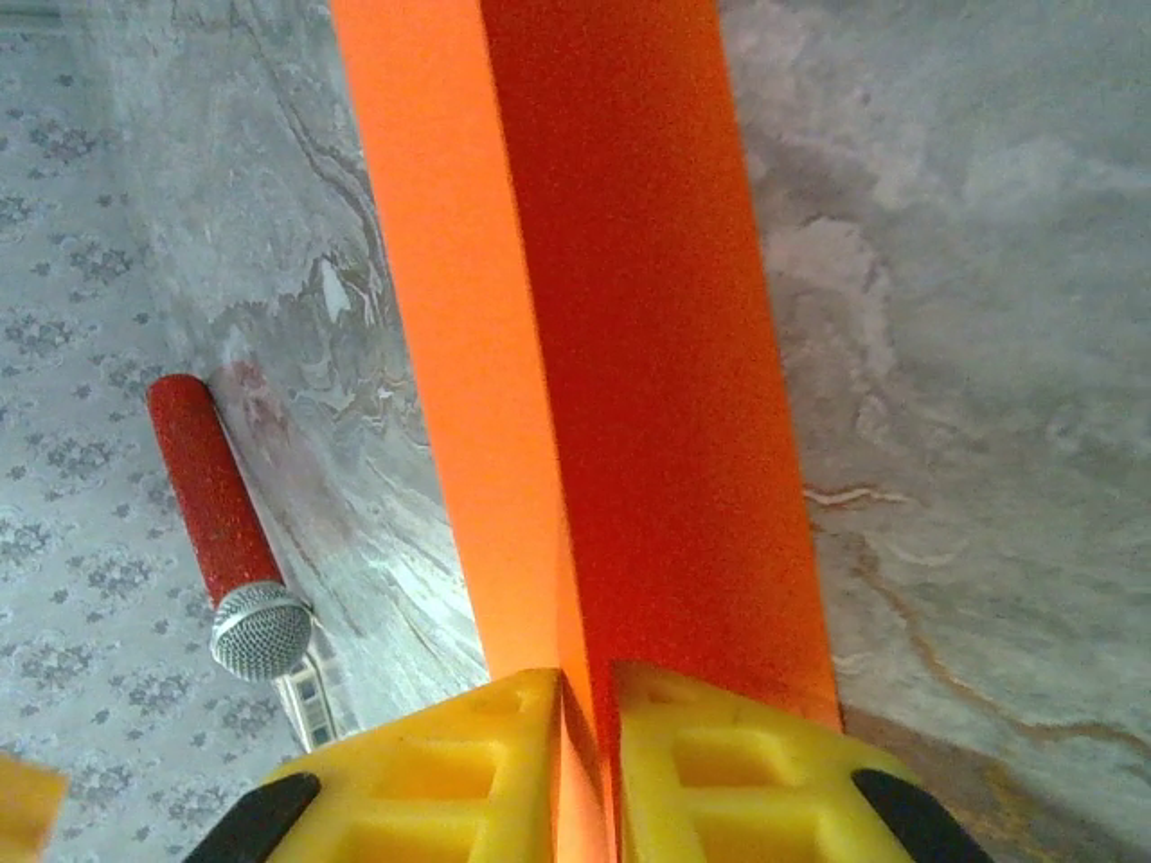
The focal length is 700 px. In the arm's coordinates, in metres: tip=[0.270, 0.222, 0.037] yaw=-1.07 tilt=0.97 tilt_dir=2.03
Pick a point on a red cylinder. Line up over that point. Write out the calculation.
Red cylinder: pixel (200, 477)
Where the gripper would land: (708, 633)
Offset right in the image ≈ -0.389 m
Offset up in the image ≈ -0.120 m (measured in the arm's xy plane; from this camera angle, the point appears above the landing spot)
Image right, in the arm's axes = (cos(yaw), sin(yaw)) = (cos(-1.07), sin(-1.07)) = (0.480, -0.877)
Image up, in the arm's axes = (-sin(yaw), cos(yaw)) = (0.877, 0.480)
Move = offset right · image right + offset up · image up = -0.389 · (0.480, -0.877) + (-0.120) · (0.877, 0.480) = (-0.292, 0.284) m
New position = tip + move = (0.270, 0.222) + (-0.292, 0.284) = (-0.022, 0.506) m
Distance to move = √((-0.292)² + 0.284²) = 0.407 m
Lined up before moving (within 0.02 m)? 0.407 ≥ 0.02, so no
